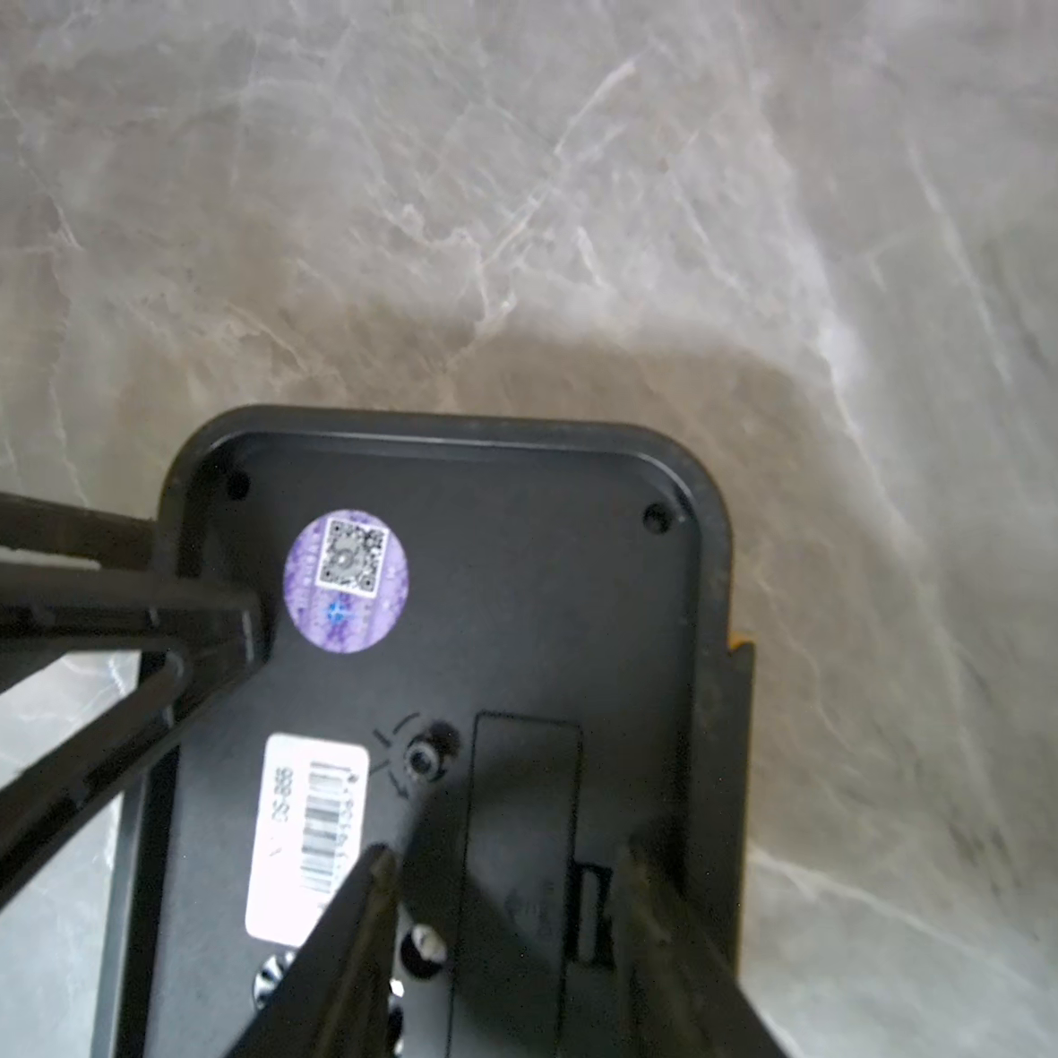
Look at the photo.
If the robot was trying to centre the round purple sticker at (x=345, y=572), did its aim overshoot to the left?
1. no 2. yes

1. no

For a loop over y counting up from 0 in top-left-origin pixel coordinates, which is reached first, the round purple sticker at (x=345, y=572) or the paper barcode label at (x=315, y=770)?
1. the round purple sticker 2. the paper barcode label

1. the round purple sticker

If the camera were level and pointing due south, would the paper barcode label at (x=315, y=770) be toward the east or west?
1. east 2. west

1. east

